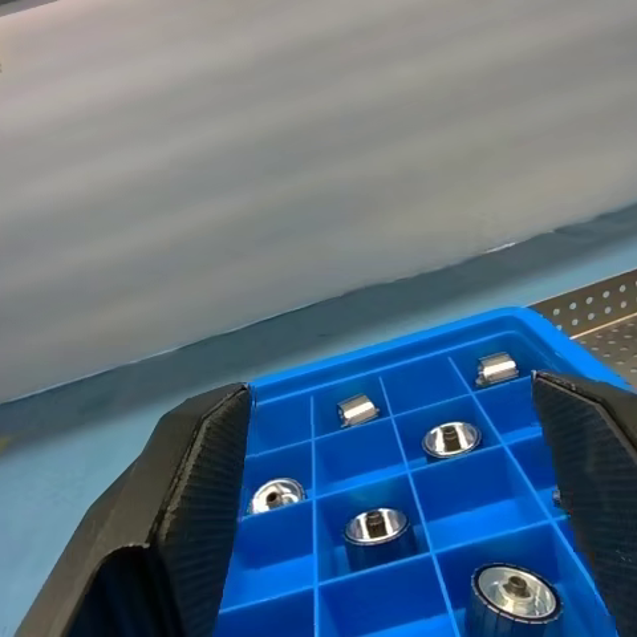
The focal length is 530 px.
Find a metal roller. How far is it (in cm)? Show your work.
Location: (515, 603)
Edge pixels: (470, 600), (560, 600)
Size in pixels = 560 − 470 = 90 px
Actual size ≈ 3.3 cm
Depth = focal length × actual size / size in pixels = 530 × 3.3 / 90 = 19.4 cm
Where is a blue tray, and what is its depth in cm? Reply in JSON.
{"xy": [479, 507], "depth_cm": 27.6}
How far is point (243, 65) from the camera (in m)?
0.537
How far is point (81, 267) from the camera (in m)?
0.587
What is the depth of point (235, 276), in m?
0.622
